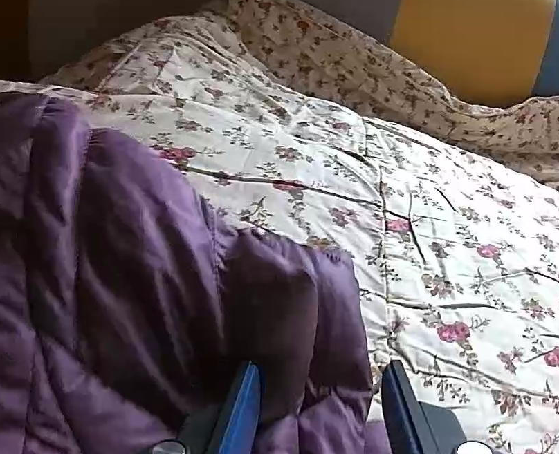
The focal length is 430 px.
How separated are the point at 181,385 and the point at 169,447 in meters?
0.051

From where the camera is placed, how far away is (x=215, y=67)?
676 millimetres

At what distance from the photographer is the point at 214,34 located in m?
0.765

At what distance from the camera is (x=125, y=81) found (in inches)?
21.29

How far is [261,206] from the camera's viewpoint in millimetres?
332

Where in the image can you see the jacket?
(7,291)

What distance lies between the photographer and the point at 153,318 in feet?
0.407

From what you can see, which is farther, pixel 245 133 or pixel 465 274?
pixel 245 133

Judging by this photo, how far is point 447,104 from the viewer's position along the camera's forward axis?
0.857m

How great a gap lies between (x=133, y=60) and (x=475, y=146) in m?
0.766

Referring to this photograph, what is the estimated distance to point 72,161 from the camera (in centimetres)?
13.8

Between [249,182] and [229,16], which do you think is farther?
[229,16]

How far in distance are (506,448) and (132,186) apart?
0.842ft

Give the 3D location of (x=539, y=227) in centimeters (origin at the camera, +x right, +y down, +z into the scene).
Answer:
(29.2, -0.6, 42.2)

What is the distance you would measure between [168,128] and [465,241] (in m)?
0.293

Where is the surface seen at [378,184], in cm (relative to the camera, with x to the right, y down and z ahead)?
(9.3, -4.1, 40.0)

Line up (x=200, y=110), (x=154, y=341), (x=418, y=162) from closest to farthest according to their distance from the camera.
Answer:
1. (x=154, y=341)
2. (x=200, y=110)
3. (x=418, y=162)

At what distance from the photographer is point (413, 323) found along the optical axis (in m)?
0.282
